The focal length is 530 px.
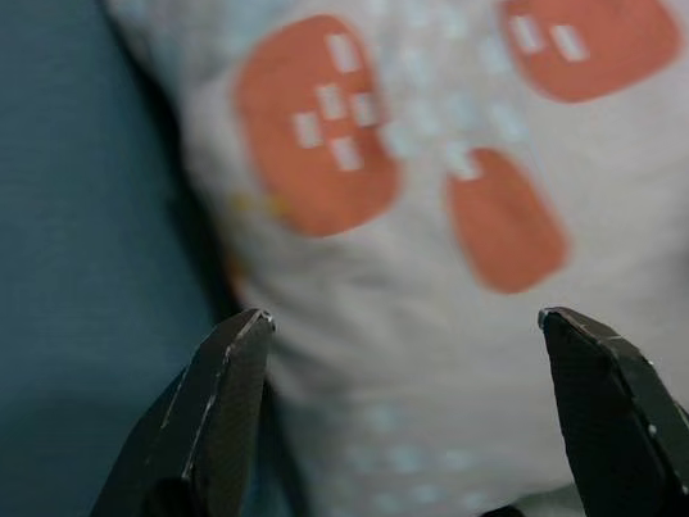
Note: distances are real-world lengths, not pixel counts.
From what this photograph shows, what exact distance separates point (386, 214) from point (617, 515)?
0.501 feet

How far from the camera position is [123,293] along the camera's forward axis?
0.766 feet

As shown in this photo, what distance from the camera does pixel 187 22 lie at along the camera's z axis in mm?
292

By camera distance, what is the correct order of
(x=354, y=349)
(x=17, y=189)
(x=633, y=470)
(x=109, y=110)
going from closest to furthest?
(x=633, y=470) < (x=17, y=189) < (x=354, y=349) < (x=109, y=110)

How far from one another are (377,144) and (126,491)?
17.9cm

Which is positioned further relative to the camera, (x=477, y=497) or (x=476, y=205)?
(x=477, y=497)

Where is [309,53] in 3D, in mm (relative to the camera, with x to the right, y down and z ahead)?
(-15, -89, 230)

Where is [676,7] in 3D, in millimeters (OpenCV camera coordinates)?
(134, -102, 207)

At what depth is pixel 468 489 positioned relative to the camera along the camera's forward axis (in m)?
0.23

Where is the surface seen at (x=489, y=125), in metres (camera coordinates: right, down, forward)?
(0.059, -0.054, 0.212)

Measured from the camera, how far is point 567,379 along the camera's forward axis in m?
0.10

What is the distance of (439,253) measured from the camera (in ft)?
0.69

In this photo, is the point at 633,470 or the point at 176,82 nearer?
the point at 633,470

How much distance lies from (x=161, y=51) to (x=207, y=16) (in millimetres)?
58

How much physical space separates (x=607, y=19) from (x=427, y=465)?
202 millimetres

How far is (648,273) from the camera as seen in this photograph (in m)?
0.20

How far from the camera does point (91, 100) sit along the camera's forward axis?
28.3 centimetres

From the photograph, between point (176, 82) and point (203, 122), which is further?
point (176, 82)

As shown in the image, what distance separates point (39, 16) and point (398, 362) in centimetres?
24.2

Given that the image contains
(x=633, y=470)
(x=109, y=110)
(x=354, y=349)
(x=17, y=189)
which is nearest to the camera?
(x=633, y=470)

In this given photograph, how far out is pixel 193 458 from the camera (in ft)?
0.23

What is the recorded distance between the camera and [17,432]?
0.486ft

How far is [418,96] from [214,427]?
0.18 meters
